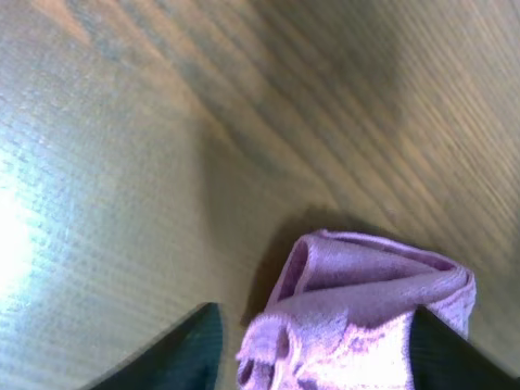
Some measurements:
### The cloth at (325,342) — how much sideways and how much up or down to line up?
7 mm to the right, then 53 mm down.

### fingertips to the cloth at (325,342), forward component along the tool axis only?
40 mm.

